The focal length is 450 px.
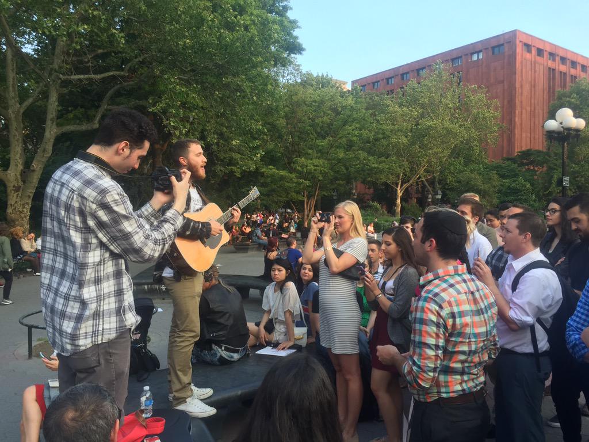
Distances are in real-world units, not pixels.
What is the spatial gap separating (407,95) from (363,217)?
1636 centimetres

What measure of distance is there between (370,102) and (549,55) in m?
34.3

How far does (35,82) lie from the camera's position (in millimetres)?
16453

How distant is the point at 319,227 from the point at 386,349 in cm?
167

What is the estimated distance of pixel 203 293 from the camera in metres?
4.59

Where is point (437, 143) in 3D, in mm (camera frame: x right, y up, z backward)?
(12578, 6858, -39375)

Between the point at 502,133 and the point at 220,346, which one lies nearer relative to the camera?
the point at 220,346

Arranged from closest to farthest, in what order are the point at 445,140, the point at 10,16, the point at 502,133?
the point at 10,16, the point at 445,140, the point at 502,133

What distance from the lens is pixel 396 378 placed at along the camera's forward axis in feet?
12.1

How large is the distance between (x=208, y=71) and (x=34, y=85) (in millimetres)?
6060

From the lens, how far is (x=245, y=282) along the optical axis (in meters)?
9.55

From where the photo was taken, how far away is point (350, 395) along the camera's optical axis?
12.4ft

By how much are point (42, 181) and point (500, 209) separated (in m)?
24.8

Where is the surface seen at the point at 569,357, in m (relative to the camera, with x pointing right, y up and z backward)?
(2.12, -1.05, -3.46)

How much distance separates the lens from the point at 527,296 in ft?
9.59

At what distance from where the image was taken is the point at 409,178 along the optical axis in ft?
145

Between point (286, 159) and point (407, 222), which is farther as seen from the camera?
point (286, 159)

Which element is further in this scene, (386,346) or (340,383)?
(340,383)

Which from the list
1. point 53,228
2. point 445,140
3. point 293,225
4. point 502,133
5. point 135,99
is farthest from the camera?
point 502,133

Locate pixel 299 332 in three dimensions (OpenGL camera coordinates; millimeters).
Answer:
(73, -1660, -6641)

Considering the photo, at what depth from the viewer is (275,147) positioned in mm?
28797

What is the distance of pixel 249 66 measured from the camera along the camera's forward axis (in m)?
16.8

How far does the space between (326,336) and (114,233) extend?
2225mm
